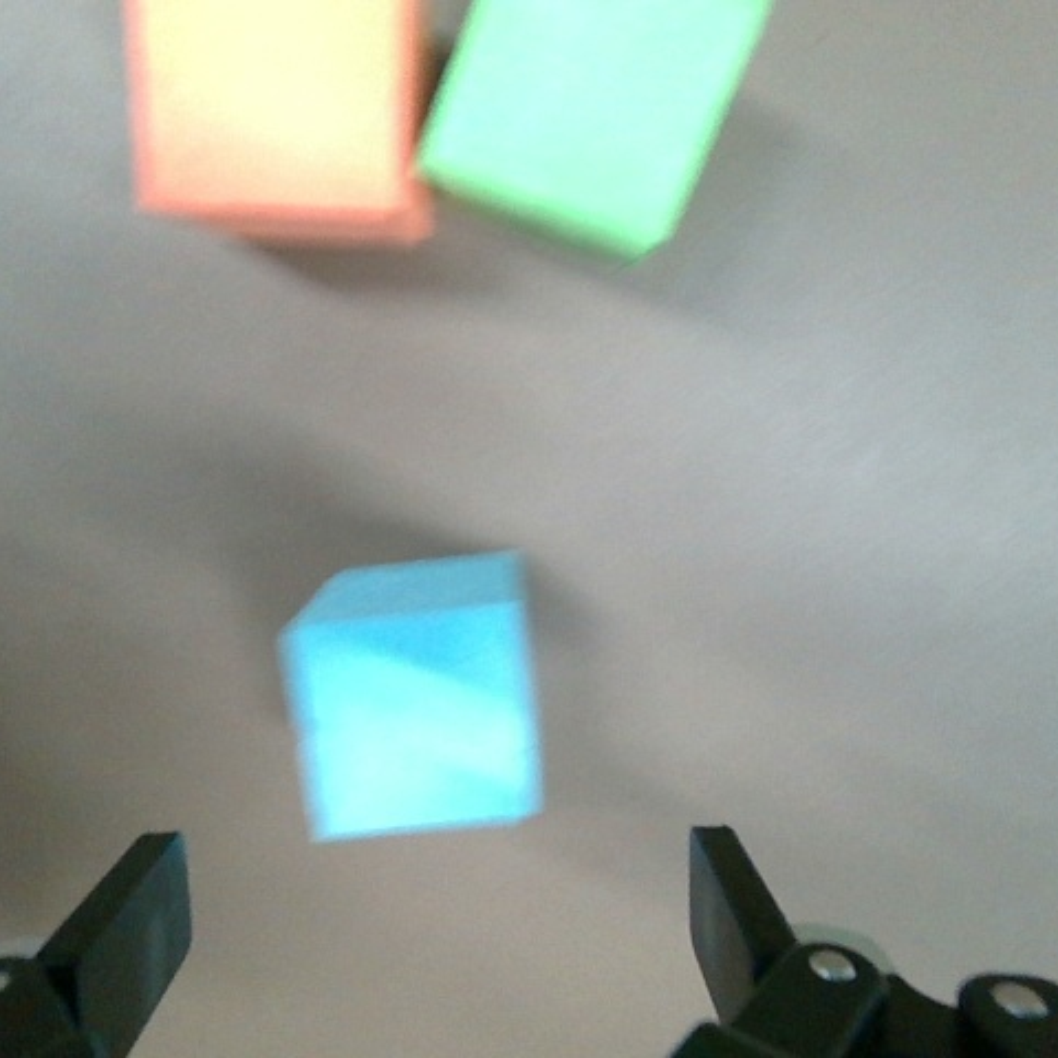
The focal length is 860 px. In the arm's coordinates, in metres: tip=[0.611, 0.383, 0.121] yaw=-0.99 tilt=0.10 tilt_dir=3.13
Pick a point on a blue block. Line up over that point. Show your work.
Blue block: at (406, 660)
Going straight down, the gripper lands at: (460, 746)
Offset right in the picture: about -0.012 m
Offset up in the picture: about 0.021 m
Picture right, in the arm's axes = (cos(yaw), sin(yaw)) = (cos(-0.99), sin(-0.99)) = (0.549, -0.836)
Picture up, in the arm's axes = (-sin(yaw), cos(yaw)) = (0.836, 0.549)
Move = offset right * picture right + offset up * picture up = -0.012 * (0.549, -0.836) + 0.021 * (0.836, 0.549) = (0.011, 0.022) m
New position = tip + move = (0.611, 0.383) + (0.011, 0.022) = (0.622, 0.405) m
Length of the move = sqrt(0.011^2 + 0.022^2) = 0.025 m
Lined up before moving (within 0.02 m)? 0.025 >= 0.02, so no
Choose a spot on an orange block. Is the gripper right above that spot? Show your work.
Orange block: at (274, 109)
Going straight down, the gripper lands at: (460, 746)
Offset right in the picture: about -0.042 m
Offset up in the picture: about 0.147 m
Picture right, in the arm's axes = (cos(yaw), sin(yaw)) = (cos(-0.99), sin(-0.99)) = (0.549, -0.836)
Picture up, in the arm's axes = (-sin(yaw), cos(yaw)) = (0.836, 0.549)
Move = offset right * picture right + offset up * picture up = -0.042 * (0.549, -0.836) + 0.147 * (0.836, 0.549) = (0.100, 0.116) m
New position = tip + move = (0.611, 0.383) + (0.100, 0.116) = (0.711, 0.499) m
Length of the move = sqrt(0.100^2 + 0.116^2) = 0.153 m
Lined up (within 0.02 m)? 0.153 >= 0.02, so no
